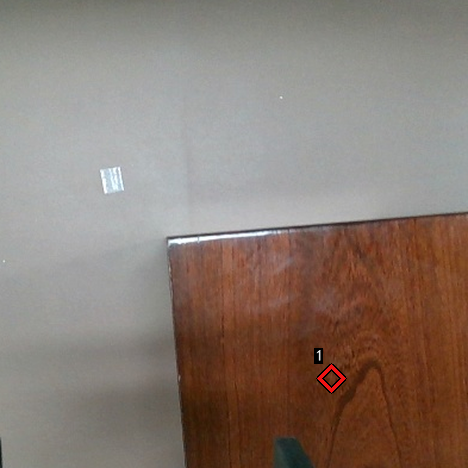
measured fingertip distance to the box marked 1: 25.2 cm
